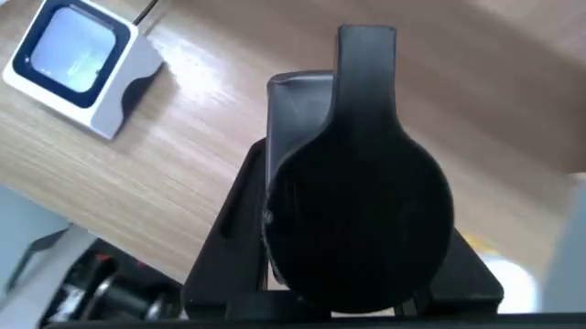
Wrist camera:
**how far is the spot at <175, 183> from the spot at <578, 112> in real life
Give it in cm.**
50.9 cm.

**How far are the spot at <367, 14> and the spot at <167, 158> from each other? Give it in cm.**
30.1 cm.

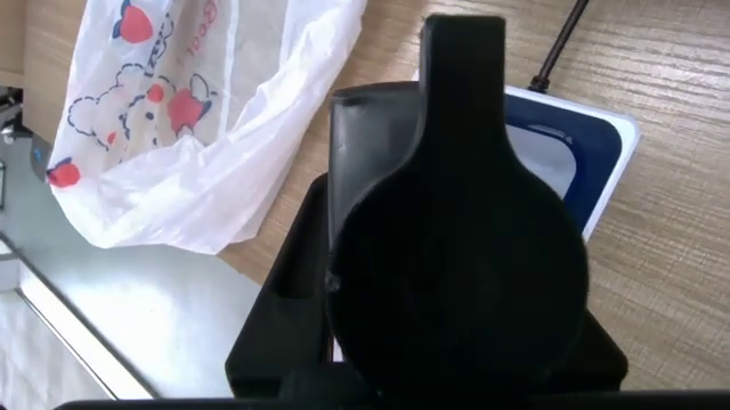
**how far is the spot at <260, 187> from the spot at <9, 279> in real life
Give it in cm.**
298.6 cm.

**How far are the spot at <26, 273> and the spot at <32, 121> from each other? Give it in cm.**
237.8 cm.

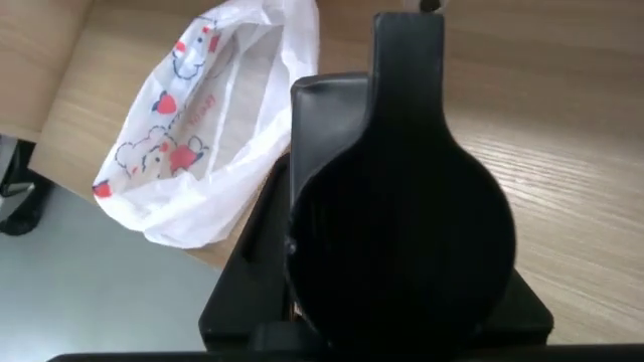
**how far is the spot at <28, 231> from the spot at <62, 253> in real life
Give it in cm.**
28.5 cm.

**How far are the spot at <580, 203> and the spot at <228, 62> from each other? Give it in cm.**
43.8 cm.

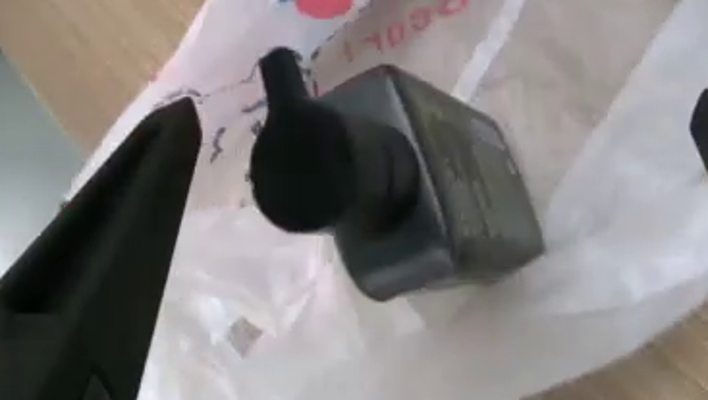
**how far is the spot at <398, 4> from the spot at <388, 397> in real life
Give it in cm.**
17.5 cm.

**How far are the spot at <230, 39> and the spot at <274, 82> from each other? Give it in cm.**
11.1 cm.

